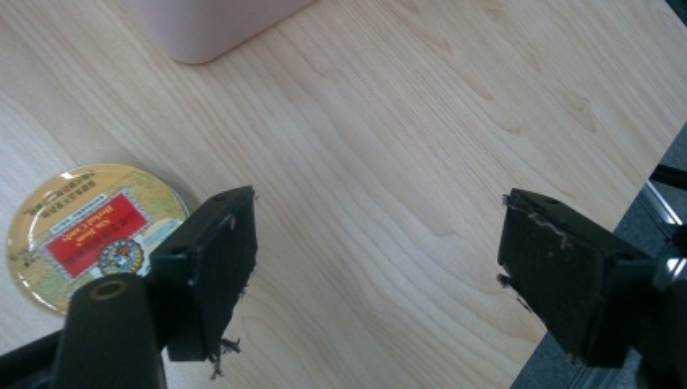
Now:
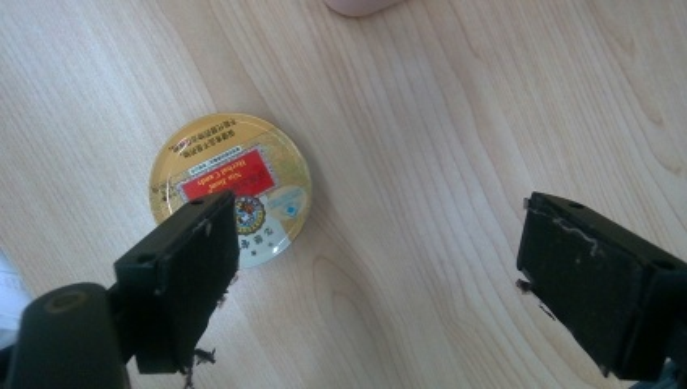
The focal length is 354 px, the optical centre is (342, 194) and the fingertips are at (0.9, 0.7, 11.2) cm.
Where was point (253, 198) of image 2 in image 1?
[127, 240]
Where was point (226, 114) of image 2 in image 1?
[82, 167]
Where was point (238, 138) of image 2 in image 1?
[100, 186]
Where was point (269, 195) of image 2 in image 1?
[144, 233]
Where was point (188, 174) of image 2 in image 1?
[51, 233]
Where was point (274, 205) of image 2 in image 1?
[151, 241]
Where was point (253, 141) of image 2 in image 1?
[117, 186]
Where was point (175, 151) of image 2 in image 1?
[32, 214]
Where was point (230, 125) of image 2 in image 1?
[89, 176]
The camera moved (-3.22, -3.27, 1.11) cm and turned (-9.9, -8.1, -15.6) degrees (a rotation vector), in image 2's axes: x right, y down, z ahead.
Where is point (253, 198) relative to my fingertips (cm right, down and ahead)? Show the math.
In image 1: (127, 240)
Lens distortion: small
Corrected for the turn = (127, 240) rotated by (9.9, 8.1, 15.6) degrees = (193, 129)
Shift in y = 129 − 198 = -69 px
Pixels from centre = 129 − 194 = -65 px
Depth = (focal length × move down − pixels from centre × move ahead) / shift = (354 × (-3.27) − (-65) × 1.11) / (-69) = (-1157.58 − (-72.15)) / (-69) = -1085.43 / (-69) = 15.7 cm
Right of the camera = (x − centre x) × depth / focal length = (253 − 342) × 15.7 / 354 = -3.9 cm
Down from the camera = (y − centre y) × depth / focal length = (198 − 194) × 15.7 / 354 = 0.2 cm
Offset = (right, down, depth) − fingertips = (-3.9, 0.2, 15.7) − (0.9, 0.7, 11.2) = (-4.8, -0.5, 4.5) cm
Between the fingers? no
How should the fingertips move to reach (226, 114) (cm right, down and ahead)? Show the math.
In image 1: (82, 167)
Lens distortion: small
Corrected for the turn = (82, 167) rotated by (9.9, 8.1, 15.6) degrees = (166, 49)
Shift in y = 49 − 114 = -65 px
Pixels from centre = 49 − 194 = -145 px
Depth = (focal length × move down − pixels from centre × move ahead) / shift = (354 × (-3.27) − (-145) × 1.11) / (-65) = (-1157.58 − (-160.95)) / (-65) = -996.63 / (-65) = 15.3 cm
Right of the camera = (x − centre x) × depth / focal length = (226 − 342) × 15.3 / 354 = -5.0 cm
Down from the camera = (y − centre y) × depth / focal length = (114 − 194) × 15.3 / 354 = -3.5 cm
Offset = (right, down, depth) − fingertips = (-5.0, -3.5, 15.3) − (0.9, 0.7, 11.2) = (-5.9, -4.2, 4.1) cm
Between the fingers? no
